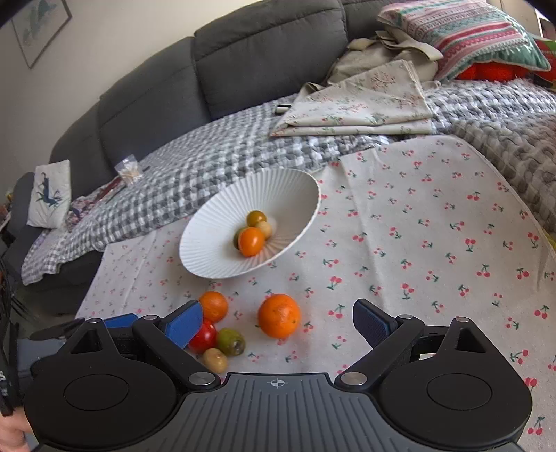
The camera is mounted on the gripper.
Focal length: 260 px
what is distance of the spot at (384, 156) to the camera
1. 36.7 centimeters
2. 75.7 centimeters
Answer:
1. 36.7 centimeters
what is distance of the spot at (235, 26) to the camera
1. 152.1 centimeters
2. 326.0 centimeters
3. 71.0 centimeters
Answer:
3. 71.0 centimeters
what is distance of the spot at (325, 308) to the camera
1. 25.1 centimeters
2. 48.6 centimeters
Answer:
1. 25.1 centimeters
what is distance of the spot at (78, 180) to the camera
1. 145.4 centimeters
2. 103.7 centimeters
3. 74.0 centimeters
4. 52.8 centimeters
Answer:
2. 103.7 centimeters
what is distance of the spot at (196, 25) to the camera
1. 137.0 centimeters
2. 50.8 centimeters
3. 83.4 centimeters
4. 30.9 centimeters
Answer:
3. 83.4 centimeters
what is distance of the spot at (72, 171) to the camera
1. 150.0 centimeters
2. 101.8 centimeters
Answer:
2. 101.8 centimeters
